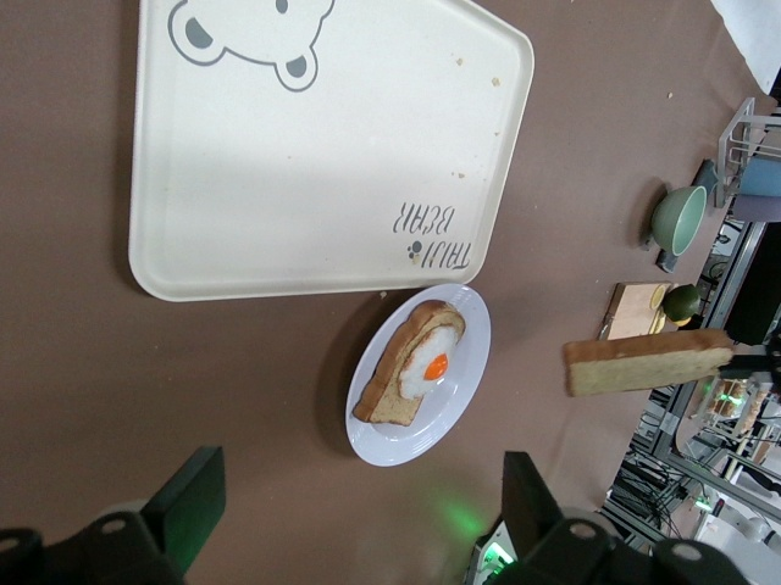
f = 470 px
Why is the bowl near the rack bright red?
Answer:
It isn't red; it's pale green.
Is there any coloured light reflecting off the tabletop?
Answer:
Yes, a green glow near the bottom.
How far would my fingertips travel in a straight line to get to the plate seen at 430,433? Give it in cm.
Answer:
42.5 centimeters
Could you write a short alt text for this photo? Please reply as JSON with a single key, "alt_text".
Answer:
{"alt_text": "A robot's view of a brown table with a large cream tray, a plate of food, and a second gripper at the right holding a slice of bread."}
